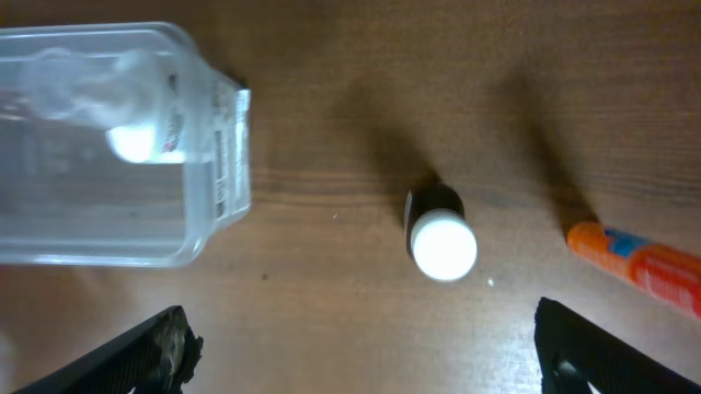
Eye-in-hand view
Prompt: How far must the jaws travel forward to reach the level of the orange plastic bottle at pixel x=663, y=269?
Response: about 6.9 centimetres

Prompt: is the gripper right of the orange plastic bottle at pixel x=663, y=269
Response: no

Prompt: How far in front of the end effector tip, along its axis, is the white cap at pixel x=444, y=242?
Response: about 6.9 centimetres

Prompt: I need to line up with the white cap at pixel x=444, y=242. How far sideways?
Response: right by 4.4 centimetres

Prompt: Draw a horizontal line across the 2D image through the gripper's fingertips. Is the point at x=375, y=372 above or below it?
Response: below

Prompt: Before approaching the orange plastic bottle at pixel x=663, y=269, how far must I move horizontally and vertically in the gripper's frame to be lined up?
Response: right by 15.2 centimetres, down by 3.2 centimetres

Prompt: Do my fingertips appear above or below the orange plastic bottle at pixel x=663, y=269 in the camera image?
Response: below

